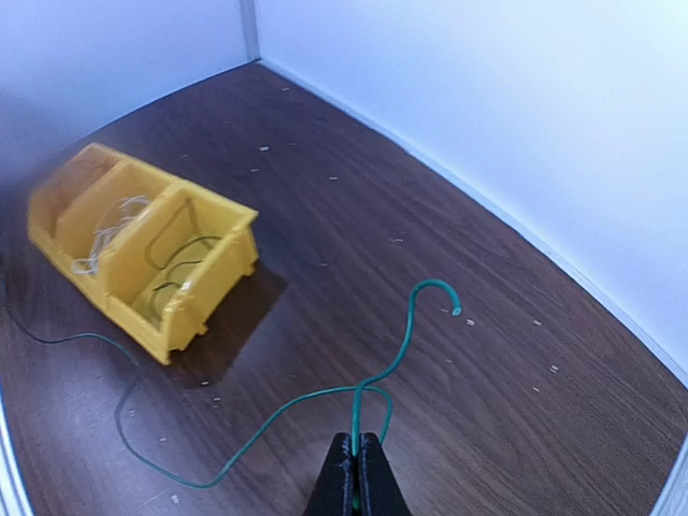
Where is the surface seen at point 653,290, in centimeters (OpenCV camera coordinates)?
(39.0, 4.5, 35.4)

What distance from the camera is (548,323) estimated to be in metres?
0.387

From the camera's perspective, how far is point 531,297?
40.8cm

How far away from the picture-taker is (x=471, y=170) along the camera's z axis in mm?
532

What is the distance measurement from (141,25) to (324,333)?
2.461ft

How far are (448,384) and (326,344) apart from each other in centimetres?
13.3

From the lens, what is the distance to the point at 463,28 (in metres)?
0.407

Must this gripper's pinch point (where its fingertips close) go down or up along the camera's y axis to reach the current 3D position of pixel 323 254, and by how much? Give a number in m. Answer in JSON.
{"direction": "up", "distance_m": 0.056}

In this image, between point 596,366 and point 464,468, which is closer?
point 464,468

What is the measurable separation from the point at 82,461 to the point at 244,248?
0.302m

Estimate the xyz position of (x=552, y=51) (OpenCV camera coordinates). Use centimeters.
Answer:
(23.4, -23.6, 33.0)

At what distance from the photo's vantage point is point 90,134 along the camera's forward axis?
0.622m

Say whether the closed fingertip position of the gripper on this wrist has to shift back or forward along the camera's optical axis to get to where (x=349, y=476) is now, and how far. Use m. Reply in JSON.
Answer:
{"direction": "back", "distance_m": 0.021}

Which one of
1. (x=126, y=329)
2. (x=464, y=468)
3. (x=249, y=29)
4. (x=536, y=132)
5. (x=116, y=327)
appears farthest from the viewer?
(x=249, y=29)

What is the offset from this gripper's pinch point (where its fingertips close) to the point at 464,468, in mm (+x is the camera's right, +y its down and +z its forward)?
(108, 146, 201)

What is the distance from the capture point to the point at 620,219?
1.182 ft

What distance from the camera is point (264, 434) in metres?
0.311

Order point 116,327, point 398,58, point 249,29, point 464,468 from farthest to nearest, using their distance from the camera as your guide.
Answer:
1. point 249,29
2. point 398,58
3. point 116,327
4. point 464,468

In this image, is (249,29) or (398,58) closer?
(398,58)

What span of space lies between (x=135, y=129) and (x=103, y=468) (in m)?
0.615

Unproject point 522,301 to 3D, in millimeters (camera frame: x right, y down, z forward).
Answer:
(209, 55, 404)

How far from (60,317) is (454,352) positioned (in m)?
0.489

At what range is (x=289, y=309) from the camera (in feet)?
1.298

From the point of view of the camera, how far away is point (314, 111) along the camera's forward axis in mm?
641

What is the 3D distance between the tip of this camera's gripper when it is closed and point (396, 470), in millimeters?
251

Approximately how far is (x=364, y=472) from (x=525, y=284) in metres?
0.410
